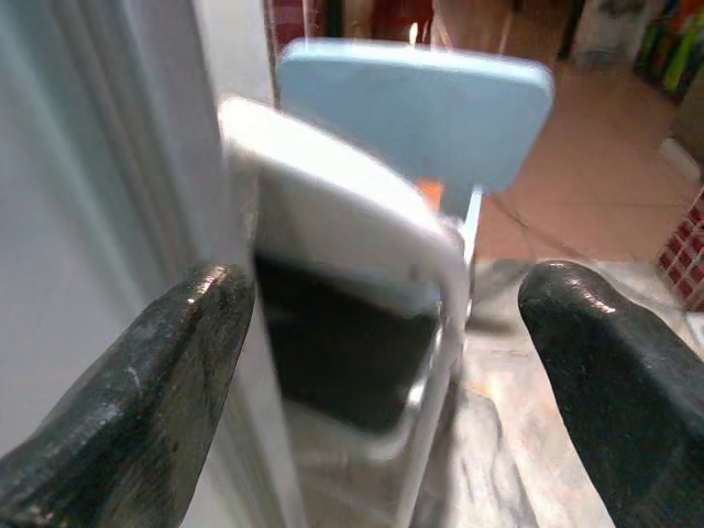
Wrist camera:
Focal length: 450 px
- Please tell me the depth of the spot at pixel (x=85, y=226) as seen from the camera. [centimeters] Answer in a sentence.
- The range from the camera to the spot at pixel (x=85, y=226) is 16.4 cm.
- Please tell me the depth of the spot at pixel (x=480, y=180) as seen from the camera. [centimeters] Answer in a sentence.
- The range from the camera to the spot at pixel (x=480, y=180) is 63.7 cm.
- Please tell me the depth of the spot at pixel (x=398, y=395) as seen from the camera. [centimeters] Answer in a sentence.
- The range from the camera to the spot at pixel (x=398, y=395) is 46.3 cm.
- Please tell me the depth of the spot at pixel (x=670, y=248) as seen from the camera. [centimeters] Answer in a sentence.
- The range from the camera to the spot at pixel (x=670, y=248) is 111.5 cm.
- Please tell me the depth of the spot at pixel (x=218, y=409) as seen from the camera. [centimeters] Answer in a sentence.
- The range from the camera to the spot at pixel (x=218, y=409) is 8.8 cm.
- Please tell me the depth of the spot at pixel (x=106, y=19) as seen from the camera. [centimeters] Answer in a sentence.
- The range from the camera to the spot at pixel (x=106, y=19) is 12.3 cm.
